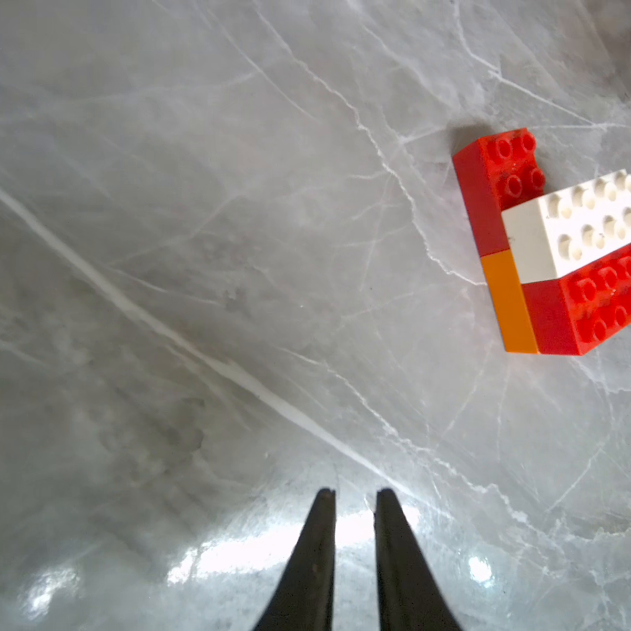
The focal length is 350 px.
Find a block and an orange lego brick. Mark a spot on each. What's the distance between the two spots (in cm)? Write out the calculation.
Block: pixel (585, 305), depth ≈ 15.0 cm
Orange lego brick: pixel (498, 264), depth ≈ 16.9 cm
Gap across the image ≈ 3.5 cm
Depth gap = 16.9 − 15.0 = 1.9 cm
Straight-line distance = √(gap across the image² + depth gap²) = √(3.5² + 1.9²) = 4.0 cm
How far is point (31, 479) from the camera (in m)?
0.10
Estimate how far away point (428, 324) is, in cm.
16.3
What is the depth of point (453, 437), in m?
0.17
